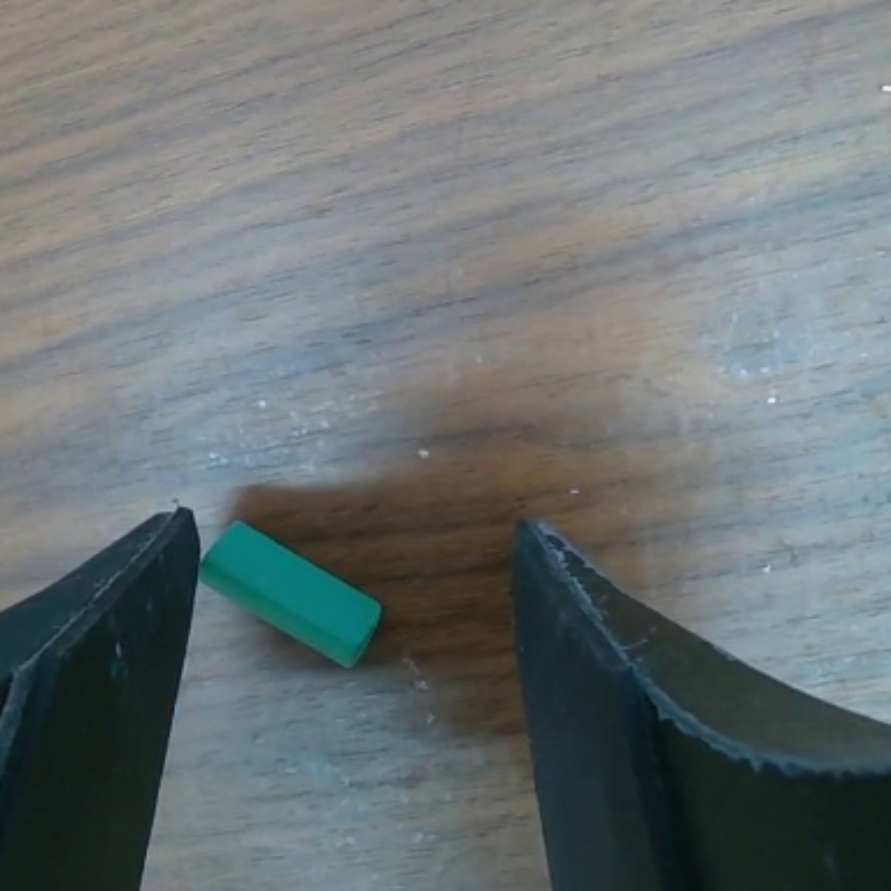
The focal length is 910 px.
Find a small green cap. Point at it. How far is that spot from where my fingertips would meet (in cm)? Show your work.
Where the fingertips would meet: at (350, 539), depth ≈ 14.8 cm
Small green cap: at (291, 594), depth ≈ 14.8 cm
Ahead = object depth - fingertip depth = 14.8 - 14.8 = 0.0 cm
Right of the fingertips ≈ -1.0 cm
Down from the fingertips ≈ 0.9 cm
Distance = √(ahead² + right² + down²) = √(0.0² + (-1.0)² + 0.9²) = 1.3 cm
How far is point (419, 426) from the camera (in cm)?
15.2
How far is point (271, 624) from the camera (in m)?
0.150
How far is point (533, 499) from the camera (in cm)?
14.9
